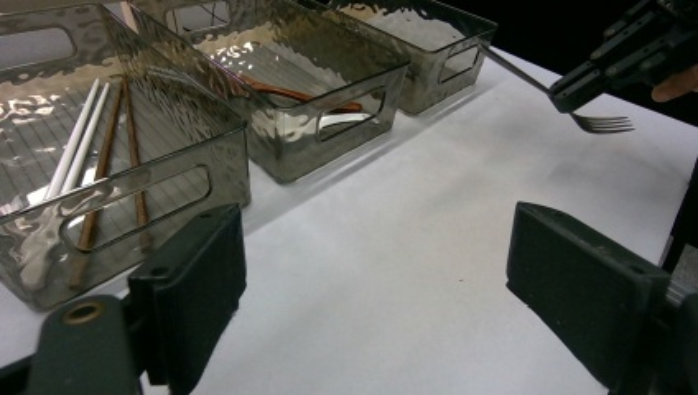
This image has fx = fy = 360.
Taking depth into account, what's the distance between the surface at 657,92 and the metal fork at 590,124?
[1] 11.5 cm
[2] 22.8 cm
[3] 5.8 cm
[1]
Depth reading at the metal fork at 590,124?
[1] 40.1 cm
[2] 24.4 cm
[1]
how far between the surface at 288,257 and the surface at 614,274
[1] 45.8 cm
[2] 10.0 cm
[3] 21.4 cm
[3]
Depth reading at the surface at 402,234?
[1] 17.6 cm
[2] 28.4 cm
[2]
what is distance of the surface at 117,60 to the camera
[1] 67.6 cm
[2] 37.8 cm
[3] 120.7 cm
[4] 215.8 cm
[2]
Okay, how far behind the surface at 288,257 does the surface at 596,168 sit?
[1] 7.3 cm
[2] 21.5 cm
[3] 12.6 cm
[4] 37.0 cm
[3]
